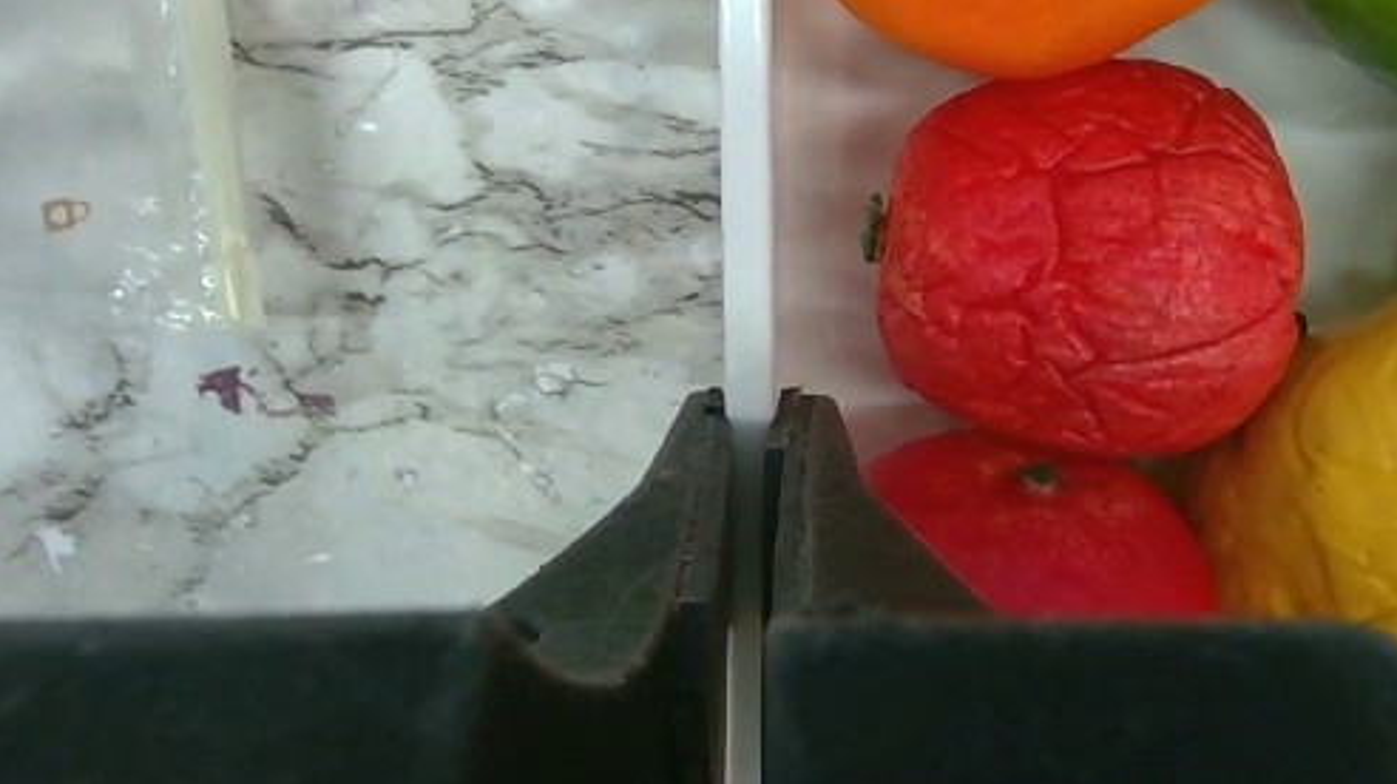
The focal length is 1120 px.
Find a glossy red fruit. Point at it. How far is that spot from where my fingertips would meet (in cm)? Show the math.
Where the fingertips would meet: pixel (777, 424), depth ≈ 14.9 cm
Glossy red fruit: pixel (1091, 228), depth ≈ 15.4 cm
Ahead = object depth - fingertip depth = 15.4 - 14.9 = 0.5 cm
Right of the fingertips ≈ 4.3 cm
Down from the fingertips ≈ -2.6 cm
Total distance = sqrt(ahead^2 + right^2 + down^2) = sqrt(0.5^2 + 4.3^2 + (-2.6)^2) = 5.0 cm
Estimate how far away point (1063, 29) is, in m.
0.147
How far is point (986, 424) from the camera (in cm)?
16.7
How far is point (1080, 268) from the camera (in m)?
0.154
